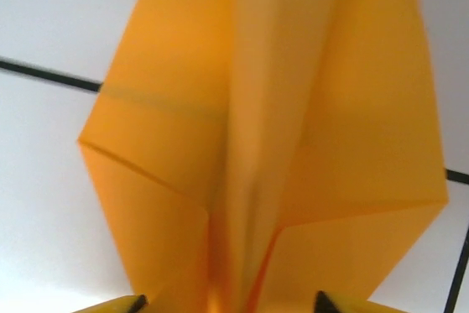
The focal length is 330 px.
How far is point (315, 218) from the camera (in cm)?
11.9
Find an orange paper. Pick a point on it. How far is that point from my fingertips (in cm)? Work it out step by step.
Where the fingertips would meet: pixel (231, 311), depth ≈ 9.3 cm
Orange paper: pixel (260, 141), depth ≈ 11.1 cm
Ahead = object depth − fingertip depth = 11.1 − 9.3 = 1.8 cm
Right of the fingertips ≈ 1.0 cm
Down from the fingertips ≈ -5.0 cm
Distance = √(ahead² + right² + down²) = √(1.8² + 1.0² + (-5.0)²) = 5.4 cm
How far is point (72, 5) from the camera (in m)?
0.111
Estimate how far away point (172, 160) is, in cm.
11.6
